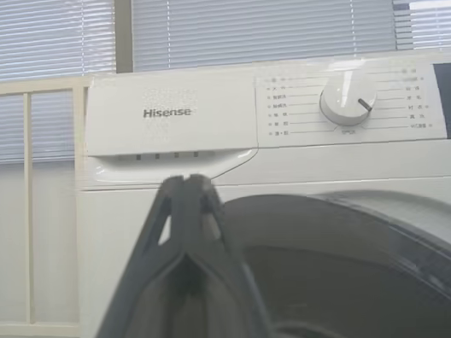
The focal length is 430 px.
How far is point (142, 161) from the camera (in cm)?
44.5
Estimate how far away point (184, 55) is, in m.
1.243
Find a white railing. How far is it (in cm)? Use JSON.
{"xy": [66, 84], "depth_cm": 119.2}
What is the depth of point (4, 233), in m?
1.277
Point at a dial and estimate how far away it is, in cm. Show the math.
Pixel: (347, 99)
Endpoints: (326, 84), (370, 110)
Span in the image = √((370 - 326)² + (110 - 84)²) = 51 px
Actual span ≈ 4.9 cm
Depth = focal length · actual span / span in the image = 430 · 4.9 / 51 = 41.3 cm
